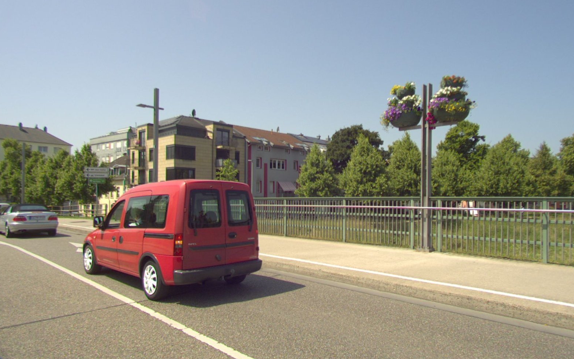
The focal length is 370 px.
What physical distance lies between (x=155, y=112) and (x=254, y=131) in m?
41.0

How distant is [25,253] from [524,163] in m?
67.3

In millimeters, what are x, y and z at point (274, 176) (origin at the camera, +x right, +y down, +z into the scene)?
(-1943, -516, 55565)

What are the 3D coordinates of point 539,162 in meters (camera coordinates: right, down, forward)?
(37.35, -2.39, 53.47)

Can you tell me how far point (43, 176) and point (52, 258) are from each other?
35.6 m

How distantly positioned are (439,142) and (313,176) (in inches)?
1013

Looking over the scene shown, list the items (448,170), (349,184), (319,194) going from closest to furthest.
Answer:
1. (349,184)
2. (319,194)
3. (448,170)

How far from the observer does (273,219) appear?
5.50 m

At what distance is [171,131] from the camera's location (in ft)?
155

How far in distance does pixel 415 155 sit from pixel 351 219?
101 feet

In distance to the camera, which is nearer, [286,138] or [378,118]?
[378,118]

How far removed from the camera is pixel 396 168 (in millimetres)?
39508

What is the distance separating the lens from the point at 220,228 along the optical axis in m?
4.57

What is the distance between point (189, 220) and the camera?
5.28 meters

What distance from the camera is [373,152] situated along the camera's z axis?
35.3 m

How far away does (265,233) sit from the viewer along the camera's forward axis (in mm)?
5166

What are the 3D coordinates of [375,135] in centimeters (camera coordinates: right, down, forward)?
(1261, -607, 5212)

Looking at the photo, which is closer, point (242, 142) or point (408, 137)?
point (408, 137)

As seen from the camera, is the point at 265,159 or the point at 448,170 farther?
the point at 265,159

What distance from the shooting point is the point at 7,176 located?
54.3 m

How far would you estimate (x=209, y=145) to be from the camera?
47.9 metres

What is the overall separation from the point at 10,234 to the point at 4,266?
297 inches

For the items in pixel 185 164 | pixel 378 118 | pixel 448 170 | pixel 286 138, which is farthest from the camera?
pixel 286 138
